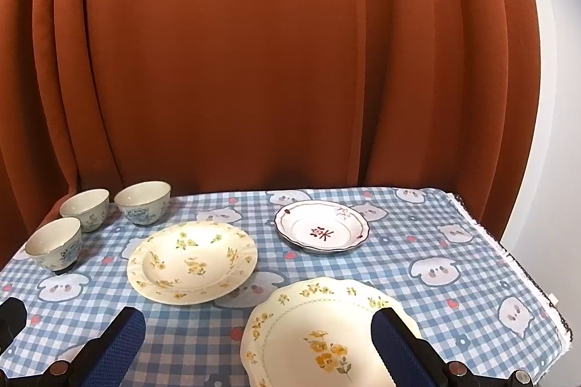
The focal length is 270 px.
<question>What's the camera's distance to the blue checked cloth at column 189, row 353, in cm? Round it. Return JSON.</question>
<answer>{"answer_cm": 30}</answer>
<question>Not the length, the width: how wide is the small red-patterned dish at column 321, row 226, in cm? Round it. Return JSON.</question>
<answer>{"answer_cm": 17}</answer>
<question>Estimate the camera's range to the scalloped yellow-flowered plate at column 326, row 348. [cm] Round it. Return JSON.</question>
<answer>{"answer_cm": 30}</answer>
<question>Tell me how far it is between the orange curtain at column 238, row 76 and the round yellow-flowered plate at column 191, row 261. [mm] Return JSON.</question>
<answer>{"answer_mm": 393}</answer>
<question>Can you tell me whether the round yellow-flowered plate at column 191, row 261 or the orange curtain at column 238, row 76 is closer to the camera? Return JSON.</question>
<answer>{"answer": "round yellow-flowered plate"}</answer>
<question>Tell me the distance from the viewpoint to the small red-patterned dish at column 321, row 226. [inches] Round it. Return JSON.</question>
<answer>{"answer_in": 21}</answer>
